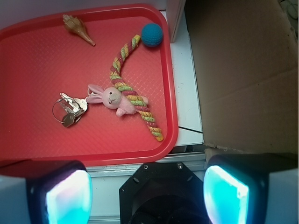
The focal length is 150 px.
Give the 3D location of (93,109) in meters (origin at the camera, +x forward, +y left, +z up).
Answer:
(0.298, 0.094, 0.010)

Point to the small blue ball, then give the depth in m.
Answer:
(153, 34), 0.276 m

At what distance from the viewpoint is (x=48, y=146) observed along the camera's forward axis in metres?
0.292

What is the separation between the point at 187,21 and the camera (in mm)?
308

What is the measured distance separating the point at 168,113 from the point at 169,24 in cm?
17.4

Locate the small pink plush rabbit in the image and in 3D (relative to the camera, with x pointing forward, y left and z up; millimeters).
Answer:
[110, 98], at (258, 52, 27)

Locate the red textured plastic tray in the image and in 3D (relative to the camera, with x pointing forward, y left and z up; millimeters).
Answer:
[37, 69], at (307, 218, 92)

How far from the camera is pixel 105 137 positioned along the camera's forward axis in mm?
293

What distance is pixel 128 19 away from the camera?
31.5cm

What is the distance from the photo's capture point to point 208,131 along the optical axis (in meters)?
0.267

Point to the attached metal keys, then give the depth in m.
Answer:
[70,110], 0.294 m

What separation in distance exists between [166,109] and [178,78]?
6.6cm

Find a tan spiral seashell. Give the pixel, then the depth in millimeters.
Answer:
[78,27], 299 millimeters

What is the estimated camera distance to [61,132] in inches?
11.61

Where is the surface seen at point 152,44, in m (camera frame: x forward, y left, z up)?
(0.287, -0.020, 0.132)

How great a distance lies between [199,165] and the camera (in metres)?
0.288

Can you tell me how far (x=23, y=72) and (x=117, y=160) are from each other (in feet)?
0.880

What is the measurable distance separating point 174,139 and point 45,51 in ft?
1.044

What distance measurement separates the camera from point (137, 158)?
0.910 ft
